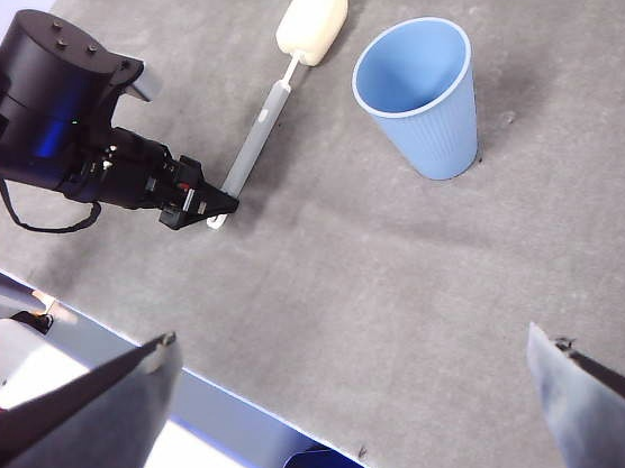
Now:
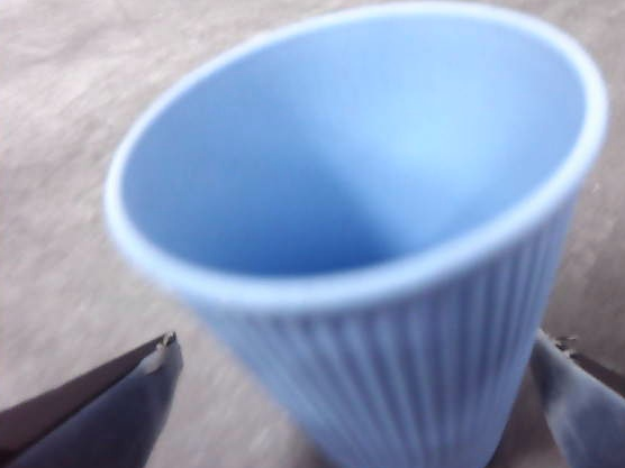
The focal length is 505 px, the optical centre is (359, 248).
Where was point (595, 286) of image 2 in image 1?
[503, 82]
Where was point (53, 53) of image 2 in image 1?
[143, 33]
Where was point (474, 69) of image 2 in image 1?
[436, 32]
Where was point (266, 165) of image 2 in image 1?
[380, 81]
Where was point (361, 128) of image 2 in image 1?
[404, 57]
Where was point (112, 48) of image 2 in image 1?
[185, 18]
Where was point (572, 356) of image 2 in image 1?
on the gripper
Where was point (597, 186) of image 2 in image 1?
[500, 32]
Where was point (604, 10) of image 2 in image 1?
out of view
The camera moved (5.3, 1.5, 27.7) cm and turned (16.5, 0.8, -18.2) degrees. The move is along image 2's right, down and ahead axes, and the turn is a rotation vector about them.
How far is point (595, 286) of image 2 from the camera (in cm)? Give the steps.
Match in image 1: (503, 82)
Lens distortion: small
Without the rotation = (503, 82) rotated by (-16.5, -0.8, 18.2) degrees = (511, 280)
Shift in x = 511 - 595 = -84 px
Pixels from centre = 511 - 359 = 152 px
Depth = (focal length * move right - pixels from centre * move ahead) / shift = (505 * 5.3 - 152 * 27.7) / (-84) = (2676.5 - 4210.4) / (-84) = -1533.9 / (-84) = 18.3 cm
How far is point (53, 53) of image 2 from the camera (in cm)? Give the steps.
Match in image 1: (143, 33)
Lens distortion: small
Without the rotation = (143, 33) rotated by (-16.5, -0.8, 18.2) degrees = (204, 136)
Shift in x = 204 - 53 = 151 px
Pixels from centre = 204 - 359 = -155 px
Depth = (focal length * move right - pixels from centre * move ahead) / shift = (505 * 5.3 - (-155) * 27.7) / 151 = (2676.5 - (-4293.5)) / 151 = 6970 / 151 = 46.2 cm
